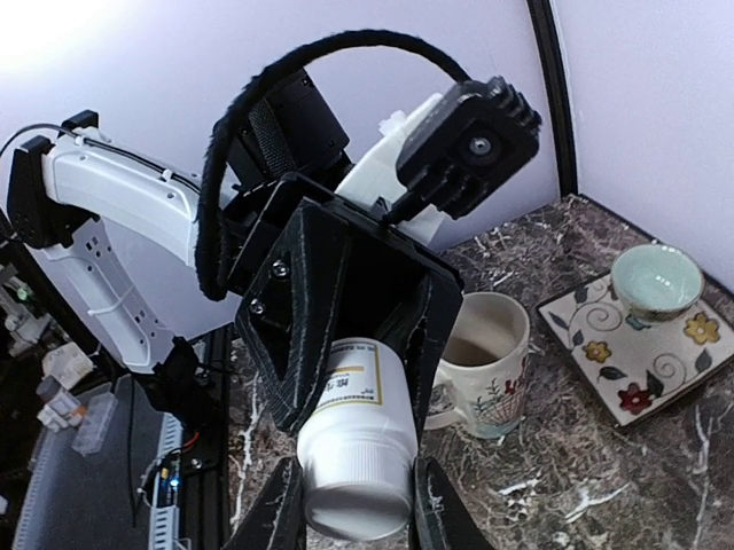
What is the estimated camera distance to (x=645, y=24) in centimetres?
35.3

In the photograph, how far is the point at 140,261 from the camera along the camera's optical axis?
625 mm

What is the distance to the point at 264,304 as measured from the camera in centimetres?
15.6

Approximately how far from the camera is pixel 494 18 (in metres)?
0.53

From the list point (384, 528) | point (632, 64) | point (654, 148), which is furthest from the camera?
point (654, 148)

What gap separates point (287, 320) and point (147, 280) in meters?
0.60

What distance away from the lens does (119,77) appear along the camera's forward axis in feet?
1.50

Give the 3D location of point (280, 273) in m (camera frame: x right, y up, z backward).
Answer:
(-0.029, 0.001, -0.150)

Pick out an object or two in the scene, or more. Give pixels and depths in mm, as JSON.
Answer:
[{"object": "flowered tray", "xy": [596, 345], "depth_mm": 400}, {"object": "ribbed cap", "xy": [357, 499], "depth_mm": 80}, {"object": "small bowl", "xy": [656, 279], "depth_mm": 391}]

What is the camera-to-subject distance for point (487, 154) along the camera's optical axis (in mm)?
128

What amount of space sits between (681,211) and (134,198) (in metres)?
0.68

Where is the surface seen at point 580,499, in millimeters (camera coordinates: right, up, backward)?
(211, -209, -286)

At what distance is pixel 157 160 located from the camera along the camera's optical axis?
0.28m

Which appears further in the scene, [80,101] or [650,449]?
[80,101]

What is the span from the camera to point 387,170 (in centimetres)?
16.6

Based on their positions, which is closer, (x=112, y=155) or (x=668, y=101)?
(x=112, y=155)

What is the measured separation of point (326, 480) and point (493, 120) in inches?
4.59

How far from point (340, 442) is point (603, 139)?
695mm
